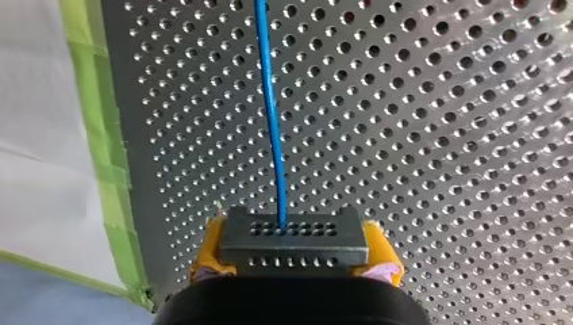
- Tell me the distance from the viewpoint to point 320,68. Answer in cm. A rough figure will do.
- Its depth is about 30 centimeters.
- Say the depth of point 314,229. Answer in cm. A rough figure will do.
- The depth is 12 centimeters.
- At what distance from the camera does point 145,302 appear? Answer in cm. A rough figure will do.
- I'd estimate 55 centimeters.
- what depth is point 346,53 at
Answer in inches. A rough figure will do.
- Roughly 11 inches from the viewpoint.
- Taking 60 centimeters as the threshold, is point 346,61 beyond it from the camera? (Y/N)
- N
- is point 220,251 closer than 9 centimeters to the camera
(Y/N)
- N
